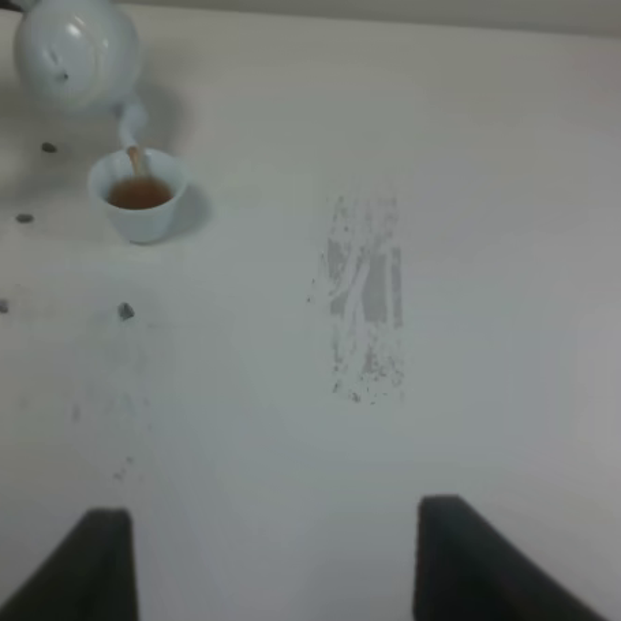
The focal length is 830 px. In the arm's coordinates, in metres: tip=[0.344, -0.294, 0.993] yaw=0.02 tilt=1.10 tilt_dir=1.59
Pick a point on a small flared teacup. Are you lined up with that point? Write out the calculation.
Small flared teacup: pixel (139, 195)
Where the gripper would land, going straight down: below the picture
Offset right in the picture ≈ -0.052 m
Offset up in the picture ≈ 0.337 m
Picture right, in the arm's axes = (cos(yaw), sin(yaw)) = (cos(0.02), sin(0.02)) = (1.000, 0.020)
Picture up, in the arm's axes = (-sin(yaw), cos(yaw)) = (-0.020, 1.000)
Move = offset right · picture right + offset up · picture up = -0.052 · (1.000, 0.020) + 0.337 · (-0.020, 1.000) = (-0.059, 0.336) m
Target = tip + move = (0.344, -0.294) + (-0.059, 0.336) = (0.285, 0.042) m
Length of the move = √((-0.059)² + 0.336²) = 0.341 m
Lined up (within 0.02 m)? 0.341 ≥ 0.02, so no
